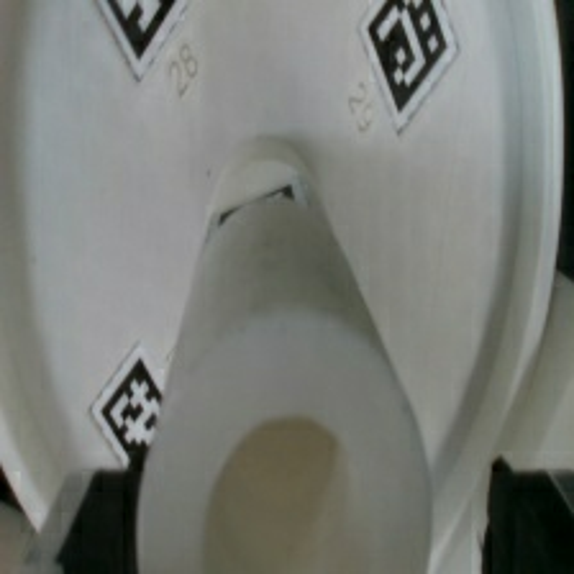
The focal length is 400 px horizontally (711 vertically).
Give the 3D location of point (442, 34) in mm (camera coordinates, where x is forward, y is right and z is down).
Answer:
(140, 52, -48)

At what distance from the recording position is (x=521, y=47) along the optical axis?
0.455 ft

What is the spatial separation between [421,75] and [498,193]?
0.040 m

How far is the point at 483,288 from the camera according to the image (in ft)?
0.522

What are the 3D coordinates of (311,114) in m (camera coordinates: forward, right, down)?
(0.142, 0.007, -0.033)

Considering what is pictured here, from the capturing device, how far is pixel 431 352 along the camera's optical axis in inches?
6.42

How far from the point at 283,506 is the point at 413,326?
0.097 meters

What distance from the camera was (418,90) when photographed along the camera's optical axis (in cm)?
14.4

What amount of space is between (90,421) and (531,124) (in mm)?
173

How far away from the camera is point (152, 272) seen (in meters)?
0.148

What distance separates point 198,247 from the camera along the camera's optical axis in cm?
14.7

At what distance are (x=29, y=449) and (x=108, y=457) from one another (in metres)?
0.027

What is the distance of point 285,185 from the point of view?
111 mm

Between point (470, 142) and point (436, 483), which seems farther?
point (436, 483)

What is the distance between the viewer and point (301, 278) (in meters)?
0.061

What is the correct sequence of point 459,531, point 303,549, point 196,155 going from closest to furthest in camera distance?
point 303,549, point 196,155, point 459,531

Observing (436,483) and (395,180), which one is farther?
(436,483)

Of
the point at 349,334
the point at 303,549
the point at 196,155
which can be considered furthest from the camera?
the point at 196,155

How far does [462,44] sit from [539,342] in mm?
69

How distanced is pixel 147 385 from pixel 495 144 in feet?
0.459

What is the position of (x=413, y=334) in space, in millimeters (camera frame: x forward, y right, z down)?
(161, 49, 12)

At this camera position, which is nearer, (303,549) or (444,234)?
(303,549)

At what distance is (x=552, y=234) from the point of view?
0.144m
